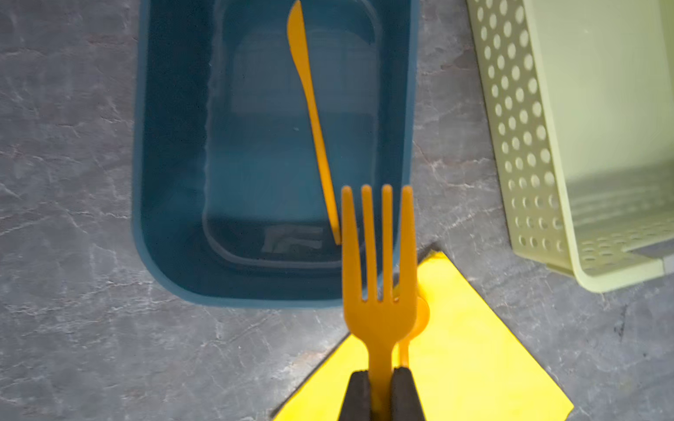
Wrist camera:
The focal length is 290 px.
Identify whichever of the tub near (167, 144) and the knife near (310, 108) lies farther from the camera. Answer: Probably the knife.
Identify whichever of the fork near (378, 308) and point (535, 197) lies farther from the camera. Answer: Probably point (535, 197).
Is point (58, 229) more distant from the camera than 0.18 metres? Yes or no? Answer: Yes.
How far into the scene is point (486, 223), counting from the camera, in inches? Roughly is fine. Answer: Roughly 10 inches.
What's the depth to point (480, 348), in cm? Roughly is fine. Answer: 25 centimetres.
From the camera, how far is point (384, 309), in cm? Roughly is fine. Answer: Its depth is about 9 centimetres.
